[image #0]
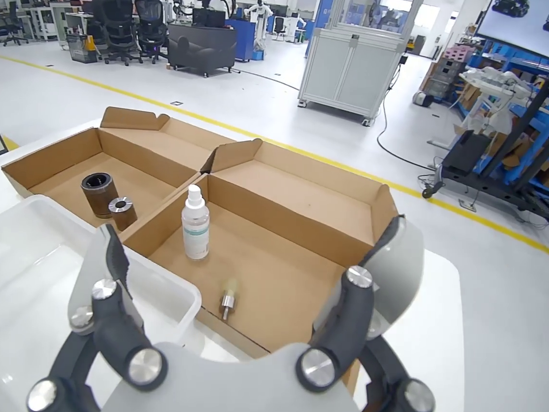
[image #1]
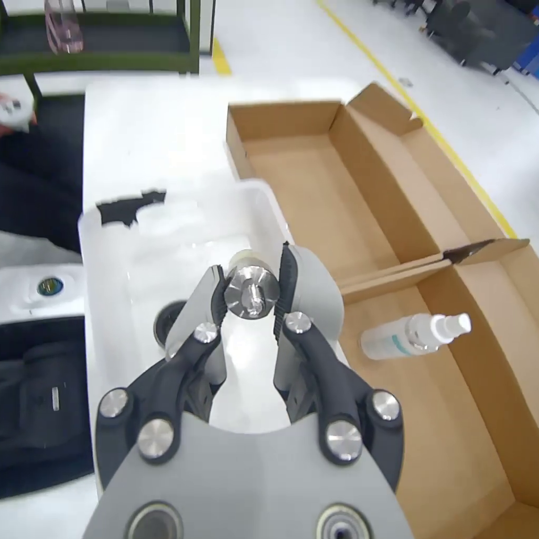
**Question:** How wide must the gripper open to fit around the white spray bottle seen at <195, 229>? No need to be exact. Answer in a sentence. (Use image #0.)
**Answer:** The physical width of the white spray bottle seen at <195, 229> comes out to 4cm.

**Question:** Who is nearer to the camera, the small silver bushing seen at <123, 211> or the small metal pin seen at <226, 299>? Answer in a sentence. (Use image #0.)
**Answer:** Depth-wise, of the small silver bushing seen at <123, 211> and the small metal pin seen at <226, 299>, the nearer is the small metal pin.

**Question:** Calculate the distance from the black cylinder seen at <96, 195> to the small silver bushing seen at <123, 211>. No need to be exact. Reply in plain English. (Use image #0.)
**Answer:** Straight-line distance, the black cylinder seen at <96, 195> to the small silver bushing seen at <123, 211>: 6cm.

